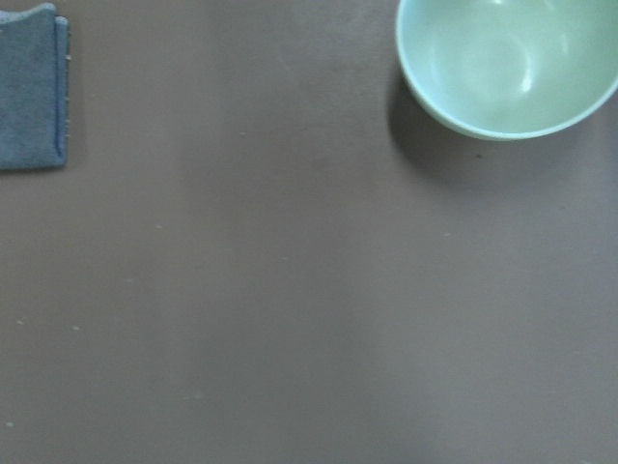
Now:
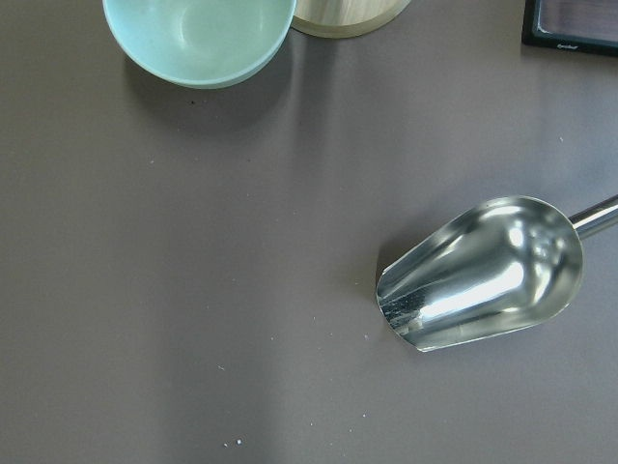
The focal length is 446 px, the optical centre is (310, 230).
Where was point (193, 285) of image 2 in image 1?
[531, 369]
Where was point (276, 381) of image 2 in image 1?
out of view
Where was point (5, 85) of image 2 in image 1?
[260, 185]
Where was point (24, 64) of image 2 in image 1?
[276, 157]
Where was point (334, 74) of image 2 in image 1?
out of view
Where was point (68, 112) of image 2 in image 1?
[336, 199]
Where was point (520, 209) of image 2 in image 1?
out of view
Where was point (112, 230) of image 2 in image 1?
[418, 322]
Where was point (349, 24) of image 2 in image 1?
out of view
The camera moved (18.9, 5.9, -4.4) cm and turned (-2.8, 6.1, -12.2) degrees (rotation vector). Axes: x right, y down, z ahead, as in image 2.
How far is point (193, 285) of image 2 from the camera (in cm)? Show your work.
Match in image 1: (531, 369)
Lens distortion: small
Without the rotation = (531, 369) rotated by (2.8, -6.1, 12.2) degrees = (443, 376)
Parallax in x = 443 − 193 = 250 px
Pixels from centre = 443 − 310 = 133 px
Depth = (focal length × move right − pixels from centre × move ahead) / parallax = (446 × 18.9 − 133 × (-4.4)) / 250 = (8429.4 − (-585.2)) / 250 = 9014.6 / 250 = 36.1 cm
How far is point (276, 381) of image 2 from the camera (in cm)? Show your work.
Match in image 1: out of view, so can't triangulate
Estimated depth ≈ 35.9 cm
